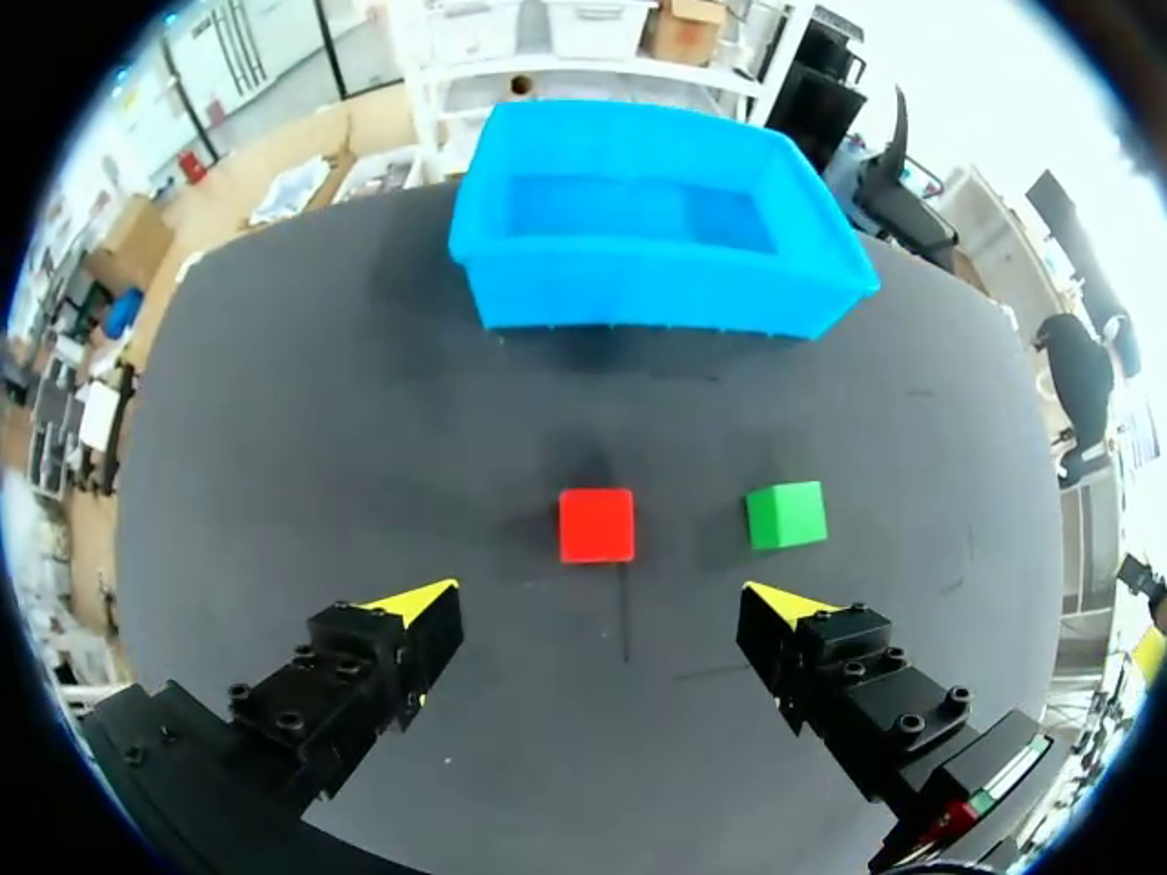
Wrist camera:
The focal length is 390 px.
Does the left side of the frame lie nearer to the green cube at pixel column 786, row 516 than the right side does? no
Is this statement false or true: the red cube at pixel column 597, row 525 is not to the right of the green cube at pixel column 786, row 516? true
